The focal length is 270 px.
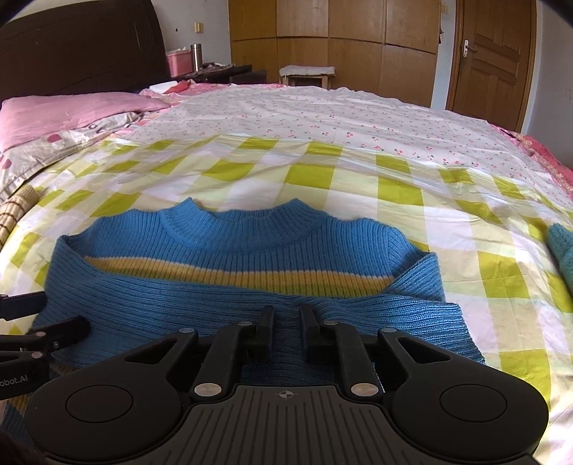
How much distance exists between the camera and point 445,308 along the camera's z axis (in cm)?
12.9

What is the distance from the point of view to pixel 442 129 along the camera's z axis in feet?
1.881

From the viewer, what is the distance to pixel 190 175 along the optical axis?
1.074 ft

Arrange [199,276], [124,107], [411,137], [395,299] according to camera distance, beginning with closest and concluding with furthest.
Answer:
1. [395,299]
2. [199,276]
3. [411,137]
4. [124,107]

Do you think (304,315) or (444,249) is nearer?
(304,315)

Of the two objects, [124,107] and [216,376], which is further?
[124,107]

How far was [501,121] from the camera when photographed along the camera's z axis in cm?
183.6

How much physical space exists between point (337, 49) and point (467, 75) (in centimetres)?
132.8

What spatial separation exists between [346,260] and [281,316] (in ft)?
0.305

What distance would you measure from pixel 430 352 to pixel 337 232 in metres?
0.166

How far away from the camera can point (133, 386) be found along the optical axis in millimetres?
52

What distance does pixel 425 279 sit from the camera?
17.3 cm

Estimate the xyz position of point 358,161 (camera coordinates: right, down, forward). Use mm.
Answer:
(105, -128, 372)

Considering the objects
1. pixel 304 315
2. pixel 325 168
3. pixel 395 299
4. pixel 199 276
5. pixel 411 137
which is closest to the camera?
pixel 304 315

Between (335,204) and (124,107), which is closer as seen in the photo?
(335,204)

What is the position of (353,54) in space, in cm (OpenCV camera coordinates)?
(50.3, -146.8, 159.7)

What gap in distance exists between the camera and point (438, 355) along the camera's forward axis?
0.068 m

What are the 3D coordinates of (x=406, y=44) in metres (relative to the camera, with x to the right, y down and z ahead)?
(0.882, -1.504, 1.411)

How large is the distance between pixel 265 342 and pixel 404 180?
12.56 inches

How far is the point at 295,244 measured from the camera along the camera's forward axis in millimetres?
222

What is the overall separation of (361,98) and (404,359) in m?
0.995

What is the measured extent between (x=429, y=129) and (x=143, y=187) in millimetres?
651

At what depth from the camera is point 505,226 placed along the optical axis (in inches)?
9.50
